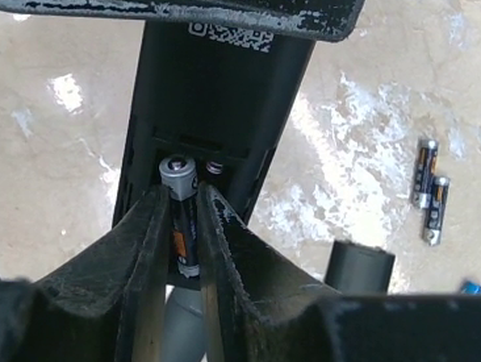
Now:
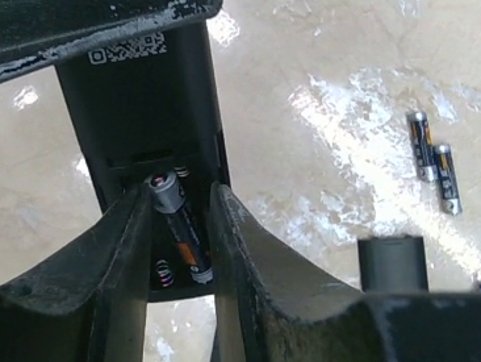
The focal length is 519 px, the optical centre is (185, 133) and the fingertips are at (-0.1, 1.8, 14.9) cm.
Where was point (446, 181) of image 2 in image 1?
[435, 211]
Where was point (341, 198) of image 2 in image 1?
[332, 197]
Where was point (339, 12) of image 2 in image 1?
[390, 21]
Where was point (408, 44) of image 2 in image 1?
[444, 72]
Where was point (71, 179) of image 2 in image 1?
[77, 100]
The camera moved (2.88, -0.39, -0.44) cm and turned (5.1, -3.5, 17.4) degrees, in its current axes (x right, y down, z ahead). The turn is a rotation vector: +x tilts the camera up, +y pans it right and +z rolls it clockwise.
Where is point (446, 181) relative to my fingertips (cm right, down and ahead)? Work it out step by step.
In image 1: (435, 211)
Lens distortion: small
With the camera's turn undone = (435, 211) rotated by (-5.1, 3.5, -17.4) degrees = (498, 174)
Shift in x = 498 - 446 = 52 px
Pixels from centre = 498 - 185 = 313 px
Depth = (focal length * move right - pixels from centre * move ahead) / shift = (519 * 2.88 - 313 * (-0.44)) / 52 = (1494.72 - (-137.72)) / 52 = 1632.44 / 52 = 31.4 cm
Right of the camera: about 16.0 cm
Down from the camera: about 2.9 cm
From the fingertips = (right, down, depth) - fingertips = (16.0, 2.9, 31.4) - (-0.1, 1.8, 14.9) = (16.1, 1.1, 16.5) cm
Between the fingers? no
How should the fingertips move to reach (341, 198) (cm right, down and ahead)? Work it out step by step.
In image 1: (332, 197)
Lens distortion: small
With the camera's turn undone = (332, 197) rotated by (-5.1, 3.5, -17.4) degrees = (388, 192)
Shift in x = 388 - 341 = 47 px
Pixels from centre = 388 - 185 = 203 px
Depth = (focal length * move right - pixels from centre * move ahead) / shift = (519 * 2.88 - 203 * (-0.44)) / 47 = (1494.72 - (-89.32)) / 47 = 1584.04 / 47 = 33.7 cm
Right of the camera = (x - centre x) * depth / focal length = (341 - 185) * 33.7 / 519 = 10.1 cm
Down from the camera = (y - centre y) * depth / focal length = (198 - 133) * 33.7 / 519 = 4.2 cm
From the fingertips = (right, down, depth) - fingertips = (10.1, 4.2, 33.7) - (-0.1, 1.8, 14.9) = (10.2, 2.4, 18.8) cm
Between the fingers? no
